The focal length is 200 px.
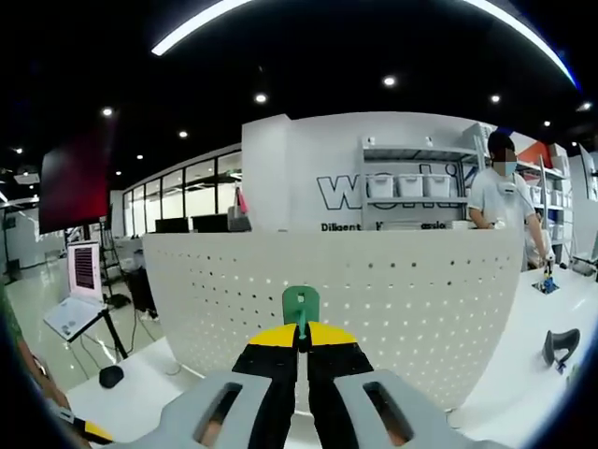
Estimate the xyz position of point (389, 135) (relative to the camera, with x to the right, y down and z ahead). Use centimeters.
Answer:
(119.9, -132.6, 230.7)

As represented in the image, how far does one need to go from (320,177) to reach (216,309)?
2.52 metres

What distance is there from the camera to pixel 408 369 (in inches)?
8.18

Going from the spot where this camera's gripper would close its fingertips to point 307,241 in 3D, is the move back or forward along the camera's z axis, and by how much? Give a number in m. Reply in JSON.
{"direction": "forward", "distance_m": 0.104}

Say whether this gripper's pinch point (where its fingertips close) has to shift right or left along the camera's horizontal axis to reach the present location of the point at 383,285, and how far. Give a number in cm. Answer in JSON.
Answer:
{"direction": "right", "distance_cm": 8.3}

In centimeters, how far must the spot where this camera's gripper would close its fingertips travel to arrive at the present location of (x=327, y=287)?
10.6

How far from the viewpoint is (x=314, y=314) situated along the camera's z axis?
0.13 m

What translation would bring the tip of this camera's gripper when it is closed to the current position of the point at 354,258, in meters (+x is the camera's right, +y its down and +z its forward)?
(0.048, -0.024, 0.090)

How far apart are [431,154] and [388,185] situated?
788 mm

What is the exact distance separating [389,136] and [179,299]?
2.85 metres

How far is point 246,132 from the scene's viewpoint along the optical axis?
2.64 meters

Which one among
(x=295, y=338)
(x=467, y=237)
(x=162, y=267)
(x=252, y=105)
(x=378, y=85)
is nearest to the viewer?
(x=295, y=338)

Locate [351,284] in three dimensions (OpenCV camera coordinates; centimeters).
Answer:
(5.8, 6.3, 22.2)

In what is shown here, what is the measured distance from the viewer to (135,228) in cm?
437.6

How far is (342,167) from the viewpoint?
2.53 metres

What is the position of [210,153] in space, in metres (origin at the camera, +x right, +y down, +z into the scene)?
(-1.967, -1.667, 3.700)

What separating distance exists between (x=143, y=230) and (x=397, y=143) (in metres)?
6.34

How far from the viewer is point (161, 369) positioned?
0.34 m

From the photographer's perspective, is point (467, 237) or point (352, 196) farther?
point (352, 196)

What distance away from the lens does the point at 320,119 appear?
2.55 metres

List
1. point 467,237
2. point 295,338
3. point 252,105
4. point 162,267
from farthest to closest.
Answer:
point 252,105 > point 162,267 > point 467,237 > point 295,338

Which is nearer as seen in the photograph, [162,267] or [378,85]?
[162,267]

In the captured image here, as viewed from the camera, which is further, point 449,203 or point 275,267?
point 449,203

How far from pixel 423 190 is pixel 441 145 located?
1.07 m

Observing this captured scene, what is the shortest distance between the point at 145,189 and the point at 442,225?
7.01 m

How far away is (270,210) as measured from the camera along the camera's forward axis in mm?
2640

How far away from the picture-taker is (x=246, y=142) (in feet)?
8.70
